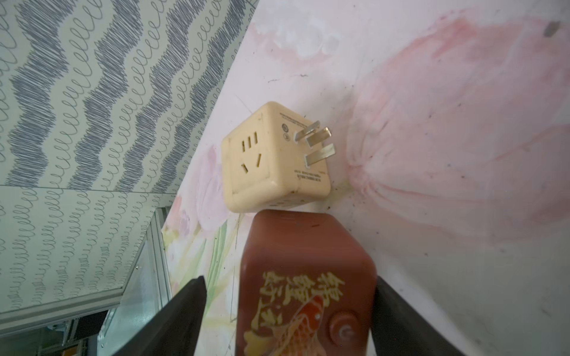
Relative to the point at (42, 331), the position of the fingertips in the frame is higher.
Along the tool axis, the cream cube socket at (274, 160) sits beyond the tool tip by 41 millimetres.
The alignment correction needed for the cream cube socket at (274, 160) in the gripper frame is 5 millimetres left and 45 millimetres up.
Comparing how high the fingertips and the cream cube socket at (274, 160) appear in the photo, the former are lower.
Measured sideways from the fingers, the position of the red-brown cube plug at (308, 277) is 9 millimetres right.
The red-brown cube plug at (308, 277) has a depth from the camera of 74 millimetres.
